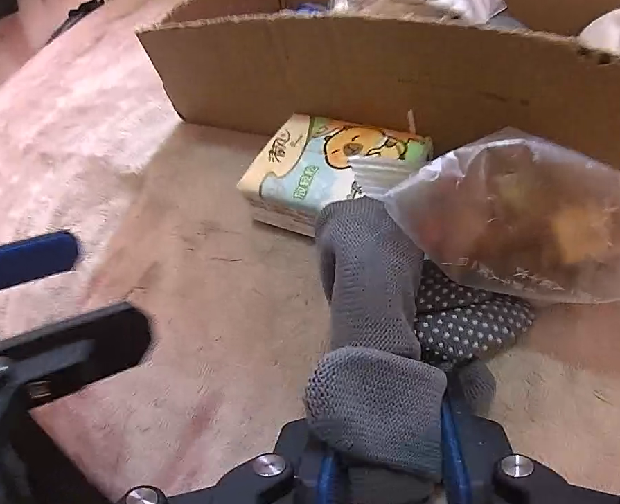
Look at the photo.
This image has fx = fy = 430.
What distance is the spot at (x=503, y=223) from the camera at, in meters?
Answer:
Approx. 0.104m.
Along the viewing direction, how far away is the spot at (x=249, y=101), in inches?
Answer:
Approx. 7.5in.
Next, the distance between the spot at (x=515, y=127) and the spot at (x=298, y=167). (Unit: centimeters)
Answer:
Approx. 7.9cm.
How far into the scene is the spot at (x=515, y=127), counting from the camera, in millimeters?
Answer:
Approx. 127mm.
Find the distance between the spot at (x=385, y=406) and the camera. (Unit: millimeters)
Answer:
Approx. 93mm.
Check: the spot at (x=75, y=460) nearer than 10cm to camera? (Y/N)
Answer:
N.
